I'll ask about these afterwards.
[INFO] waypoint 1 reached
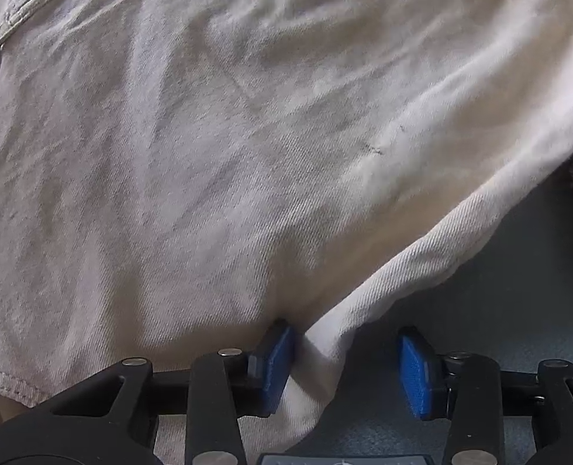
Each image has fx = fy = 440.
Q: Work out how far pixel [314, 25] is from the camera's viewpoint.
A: I'd say 13.9 cm.
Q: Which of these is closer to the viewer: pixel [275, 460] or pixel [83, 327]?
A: Looks like pixel [275, 460].
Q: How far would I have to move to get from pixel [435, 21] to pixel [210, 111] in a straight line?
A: Close to 8.4 cm.
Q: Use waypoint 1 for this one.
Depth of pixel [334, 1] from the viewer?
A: The camera is 13.9 cm from pixel [334, 1].
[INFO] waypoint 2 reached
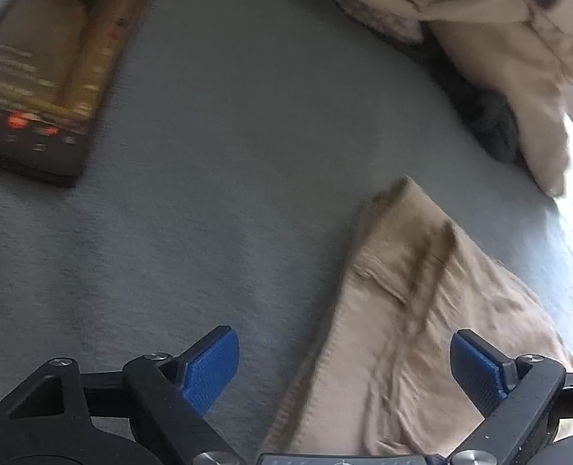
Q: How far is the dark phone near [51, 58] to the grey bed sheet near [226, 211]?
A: Around 11.6 cm.
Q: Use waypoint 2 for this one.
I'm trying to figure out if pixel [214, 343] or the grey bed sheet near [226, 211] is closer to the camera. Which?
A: Pixel [214, 343] is in front.
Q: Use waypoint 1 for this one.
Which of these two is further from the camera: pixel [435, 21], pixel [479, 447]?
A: Pixel [435, 21].
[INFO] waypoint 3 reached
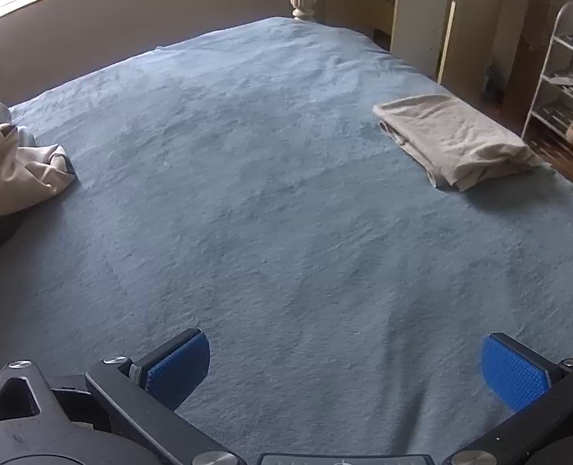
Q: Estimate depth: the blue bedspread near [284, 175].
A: That's 72.5 cm.
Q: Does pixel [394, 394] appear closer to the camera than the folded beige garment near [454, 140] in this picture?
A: Yes
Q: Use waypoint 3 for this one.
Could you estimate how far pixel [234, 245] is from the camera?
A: The camera is 63.5 cm from pixel [234, 245].
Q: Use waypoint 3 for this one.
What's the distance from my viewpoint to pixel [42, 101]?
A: 98.6 cm from the camera.
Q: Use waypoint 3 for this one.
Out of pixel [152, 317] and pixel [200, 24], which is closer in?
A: Pixel [152, 317] is nearer the lens.
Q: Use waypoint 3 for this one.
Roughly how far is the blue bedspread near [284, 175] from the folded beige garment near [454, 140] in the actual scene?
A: That's roughly 29.5 cm.
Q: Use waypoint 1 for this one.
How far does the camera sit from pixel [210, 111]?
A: I'd say 14.0 cm.
